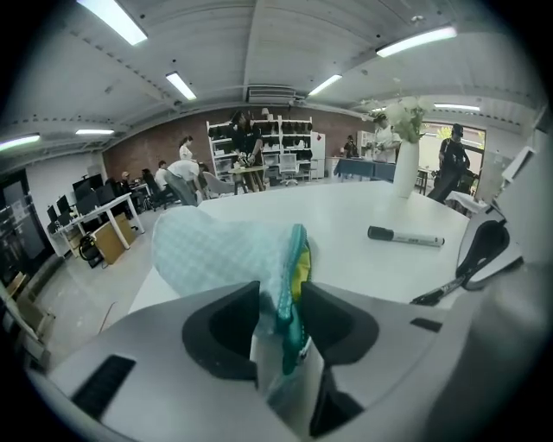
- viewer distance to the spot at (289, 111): 342.0 centimetres
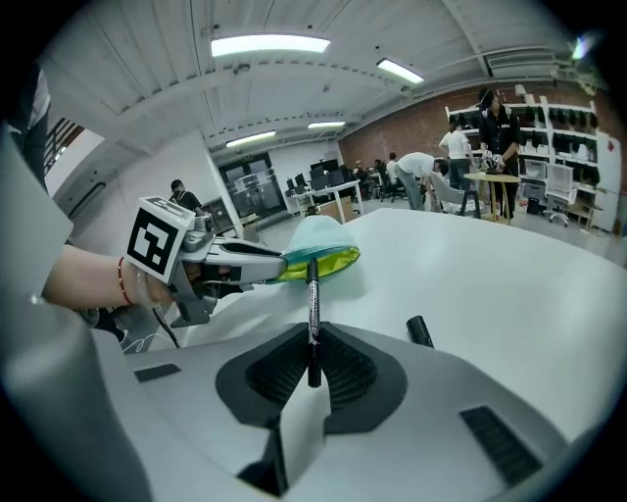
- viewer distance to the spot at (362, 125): 397.2 centimetres
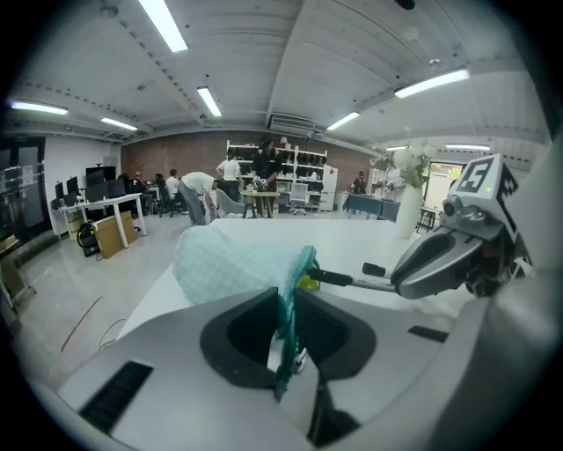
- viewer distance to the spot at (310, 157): 381.6 centimetres
